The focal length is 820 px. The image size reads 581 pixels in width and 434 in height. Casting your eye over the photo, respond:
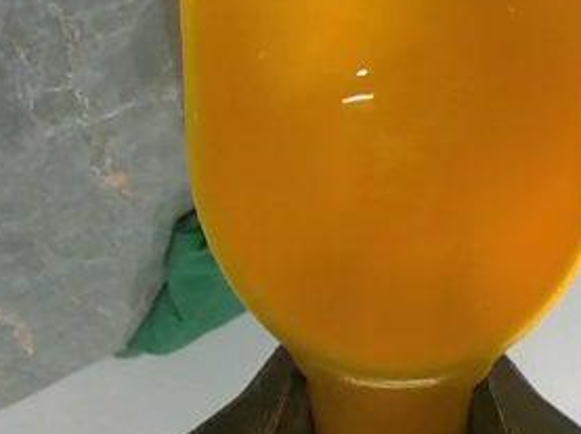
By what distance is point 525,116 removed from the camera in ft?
0.301

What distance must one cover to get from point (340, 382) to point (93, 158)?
0.302 m

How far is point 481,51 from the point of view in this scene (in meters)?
0.089

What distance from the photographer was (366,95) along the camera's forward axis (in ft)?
0.300

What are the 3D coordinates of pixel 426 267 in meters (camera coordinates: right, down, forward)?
(0.017, 0.006, 0.098)

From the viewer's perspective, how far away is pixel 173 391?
699 millimetres

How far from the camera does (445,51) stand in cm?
8.9

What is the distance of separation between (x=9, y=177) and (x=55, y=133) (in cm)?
2.9

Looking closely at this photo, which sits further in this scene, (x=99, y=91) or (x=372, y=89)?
(x=99, y=91)

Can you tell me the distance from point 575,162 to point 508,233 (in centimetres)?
1.2

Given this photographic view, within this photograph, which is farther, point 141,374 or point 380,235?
point 141,374

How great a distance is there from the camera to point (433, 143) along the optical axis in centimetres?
9.2

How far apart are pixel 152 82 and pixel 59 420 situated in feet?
1.240

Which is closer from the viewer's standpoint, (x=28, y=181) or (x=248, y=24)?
(x=248, y=24)

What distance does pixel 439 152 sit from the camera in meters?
0.093

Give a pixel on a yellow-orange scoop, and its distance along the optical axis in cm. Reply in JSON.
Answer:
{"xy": [397, 42], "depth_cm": 8.9}

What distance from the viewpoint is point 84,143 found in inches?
14.73

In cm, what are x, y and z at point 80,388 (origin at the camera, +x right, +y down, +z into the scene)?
(-16.2, 13.5, 67.0)
